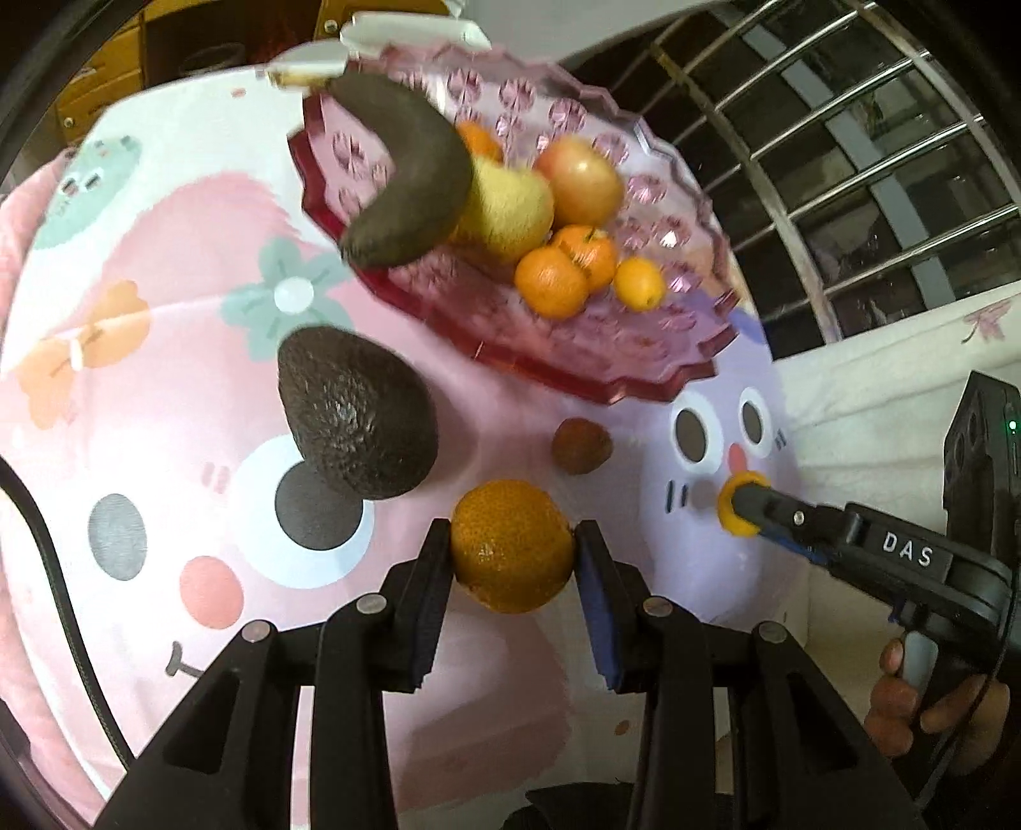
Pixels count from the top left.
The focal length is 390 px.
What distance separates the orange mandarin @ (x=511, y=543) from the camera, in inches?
3.9

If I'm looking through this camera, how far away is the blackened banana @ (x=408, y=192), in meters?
0.108

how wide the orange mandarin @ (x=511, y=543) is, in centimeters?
3.4

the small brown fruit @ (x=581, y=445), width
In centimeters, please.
3.2

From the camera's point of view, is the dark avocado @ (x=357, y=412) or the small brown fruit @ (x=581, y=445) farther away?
small brown fruit

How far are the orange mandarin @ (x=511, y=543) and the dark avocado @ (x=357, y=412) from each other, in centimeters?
6.8

